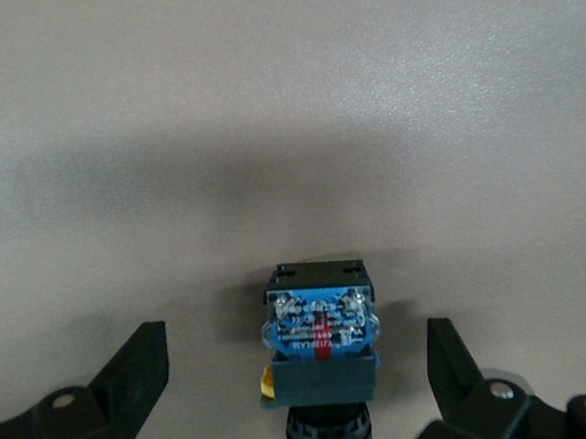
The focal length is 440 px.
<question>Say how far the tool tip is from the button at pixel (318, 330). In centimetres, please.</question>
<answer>2.8 cm</answer>
